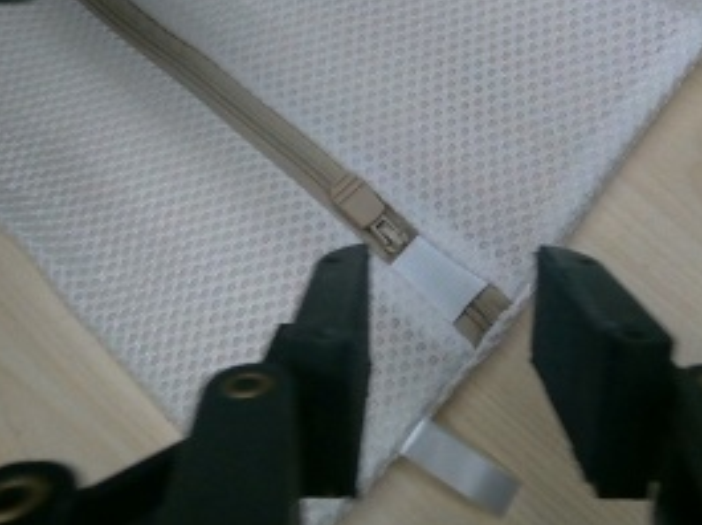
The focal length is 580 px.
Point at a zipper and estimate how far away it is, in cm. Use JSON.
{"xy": [332, 184], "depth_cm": 17.6}
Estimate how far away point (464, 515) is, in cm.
14.8
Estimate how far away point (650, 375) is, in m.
0.07
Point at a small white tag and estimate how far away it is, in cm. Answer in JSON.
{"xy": [462, 467], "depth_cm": 15.1}
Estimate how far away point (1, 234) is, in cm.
18.5
